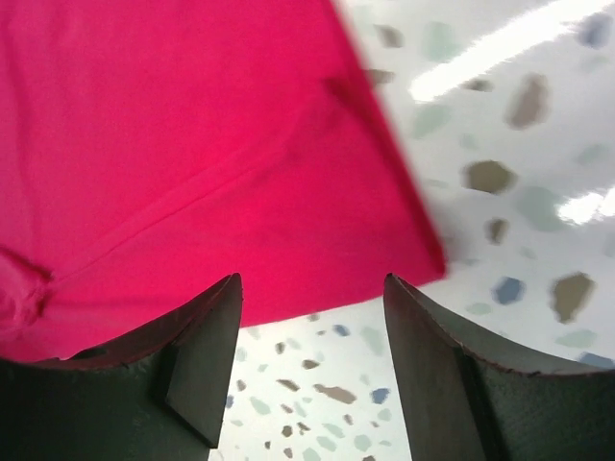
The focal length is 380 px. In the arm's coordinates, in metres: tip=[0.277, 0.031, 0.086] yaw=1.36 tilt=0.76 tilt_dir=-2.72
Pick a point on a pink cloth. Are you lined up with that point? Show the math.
Pink cloth: pixel (190, 143)
Going straight down, the gripper lands at: (376, 237)
Gap right in the image ≈ -0.132 m
Gap up in the image ≈ 0.048 m
Image right, in the arm's axes = (cos(yaw), sin(yaw)) = (cos(1.36), sin(1.36)) = (0.209, 0.978)
Image up, in the arm's axes = (-sin(yaw), cos(yaw)) = (-0.978, 0.209)
Move = gap right · image right + gap up · image up = -0.132 · (0.209, 0.978) + 0.048 · (-0.978, 0.209) = (-0.075, -0.119) m
Target = tip + move = (0.277, 0.031) + (-0.075, -0.119) = (0.202, -0.088) m
Distance to move = √((-0.075)² + (-0.119)²) = 0.141 m
Lined up (within 0.02 m)? 0.141 ≥ 0.02, so no
